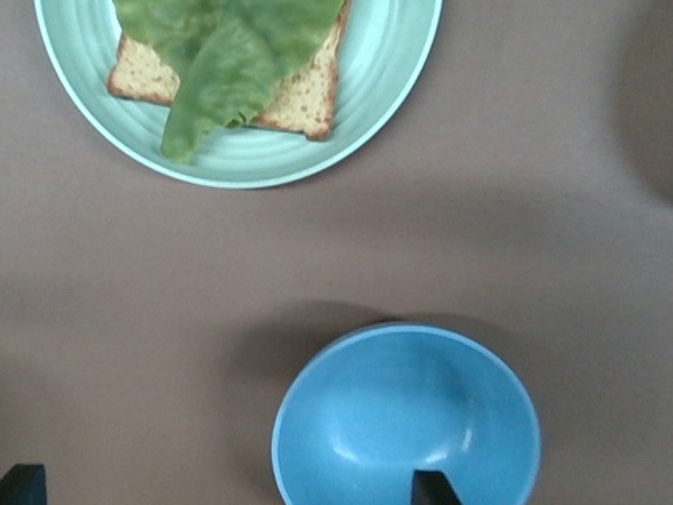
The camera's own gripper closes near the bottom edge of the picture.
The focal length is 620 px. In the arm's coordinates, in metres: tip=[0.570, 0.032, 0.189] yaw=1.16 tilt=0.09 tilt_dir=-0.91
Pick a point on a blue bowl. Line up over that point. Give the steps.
Blue bowl: at (400, 398)
Where the gripper would land: (266, 318)
Gap right in the image ≈ 0.078 m
Gap up in the image ≈ -0.048 m
Image right, in the arm's axes = (cos(yaw), sin(yaw)) = (cos(1.16), sin(1.16)) = (0.399, 0.917)
Image up, in the arm's axes = (-sin(yaw), cos(yaw)) = (-0.917, 0.399)
Move = gap right · image right + gap up · image up = 0.078 · (0.399, 0.917) + (-0.048) · (-0.917, 0.399) = (0.075, 0.052) m
New position = tip + move = (0.570, 0.032) + (0.075, 0.052) = (0.645, 0.084) m
Distance to move = √(0.075² + 0.052²) = 0.091 m
Already lined up (within 0.02 m)? 0.091 ≥ 0.02, so no
